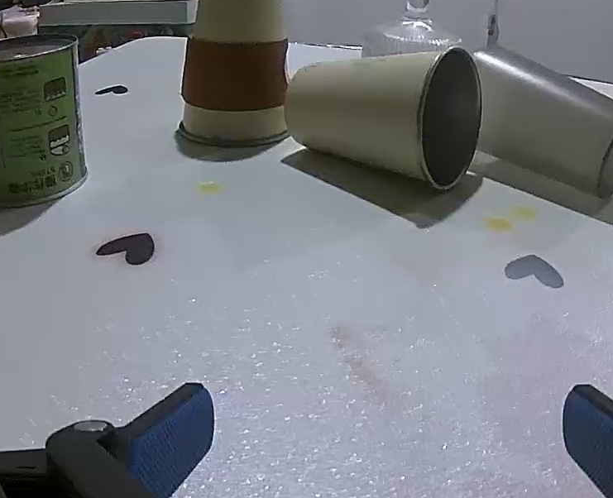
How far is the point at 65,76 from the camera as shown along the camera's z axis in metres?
0.307

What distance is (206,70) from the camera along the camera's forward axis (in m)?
0.385

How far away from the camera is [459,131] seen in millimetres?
362

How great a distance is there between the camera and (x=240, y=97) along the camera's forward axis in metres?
0.387

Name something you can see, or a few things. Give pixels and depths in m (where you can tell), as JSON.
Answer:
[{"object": "green can", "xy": [22, 122], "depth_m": 0.296}, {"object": "cream cup", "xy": [386, 117], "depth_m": 0.320}, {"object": "upside-down paper cup", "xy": [235, 64], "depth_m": 0.380}, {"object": "white table", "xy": [390, 291], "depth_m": 0.257}, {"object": "inverted glass dish", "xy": [415, 22]}, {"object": "grey cup", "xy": [556, 134], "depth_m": 0.339}]

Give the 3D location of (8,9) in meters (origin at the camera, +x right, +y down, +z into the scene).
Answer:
(-0.644, -0.497, 1.131)

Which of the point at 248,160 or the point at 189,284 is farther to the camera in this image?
the point at 248,160

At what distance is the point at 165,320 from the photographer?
0.235m

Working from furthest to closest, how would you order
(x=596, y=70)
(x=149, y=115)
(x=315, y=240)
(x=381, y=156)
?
(x=596, y=70)
(x=149, y=115)
(x=381, y=156)
(x=315, y=240)

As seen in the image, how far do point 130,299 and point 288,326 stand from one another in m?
0.068

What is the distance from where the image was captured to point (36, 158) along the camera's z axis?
1.015 feet

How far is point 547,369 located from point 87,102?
16.60 inches

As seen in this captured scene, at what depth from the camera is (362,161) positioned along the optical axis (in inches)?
14.22

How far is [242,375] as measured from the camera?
0.209 metres

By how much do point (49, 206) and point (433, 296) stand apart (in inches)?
8.22

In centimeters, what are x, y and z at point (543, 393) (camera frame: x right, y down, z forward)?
(8.2, 5.1, 20.1)

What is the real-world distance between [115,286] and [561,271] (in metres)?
0.202

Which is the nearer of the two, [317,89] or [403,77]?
[403,77]
